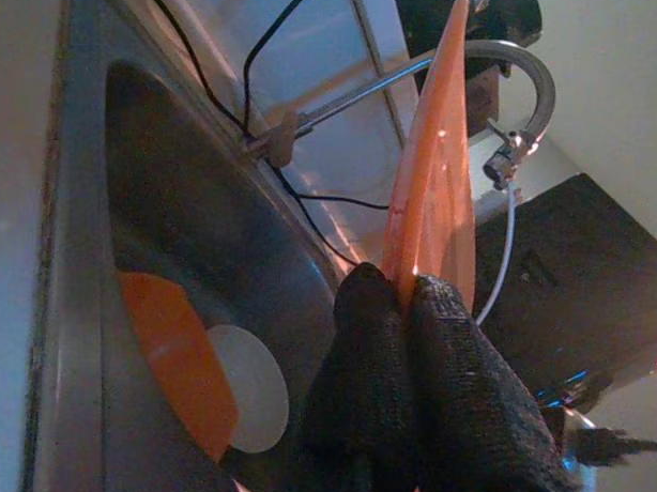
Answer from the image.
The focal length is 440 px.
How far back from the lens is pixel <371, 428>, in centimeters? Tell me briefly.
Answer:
Measured from the camera, pixel <371, 428> is 5.8 cm away.
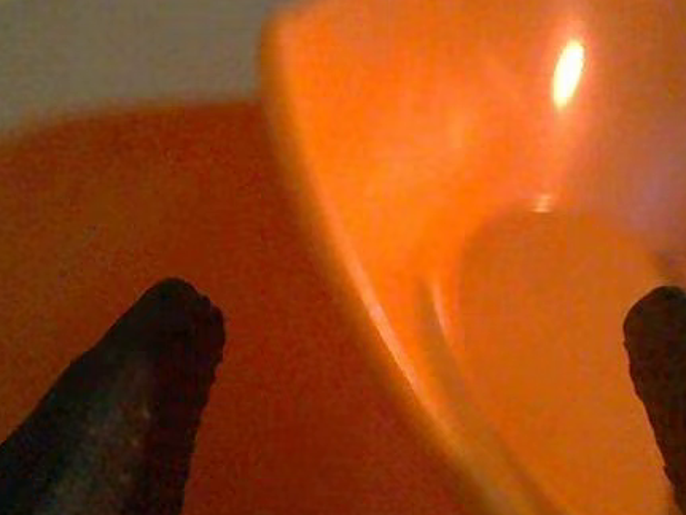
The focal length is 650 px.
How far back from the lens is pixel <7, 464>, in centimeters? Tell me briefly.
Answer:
Measured from the camera, pixel <7, 464> is 6.1 cm away.
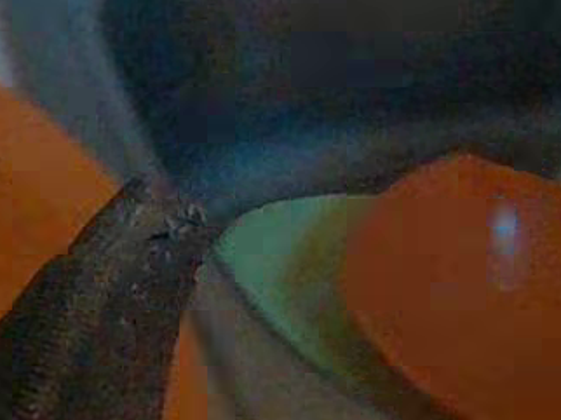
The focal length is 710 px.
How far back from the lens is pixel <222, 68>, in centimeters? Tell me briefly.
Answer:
Measured from the camera, pixel <222, 68> is 41.8 cm away.
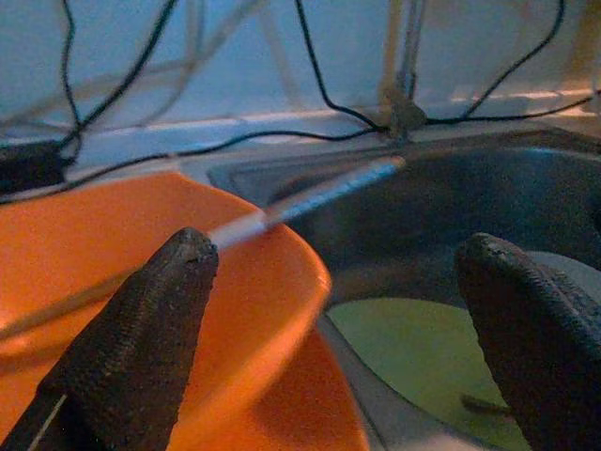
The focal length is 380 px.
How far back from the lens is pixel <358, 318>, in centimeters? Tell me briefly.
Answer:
Measured from the camera, pixel <358, 318> is 43.9 cm away.
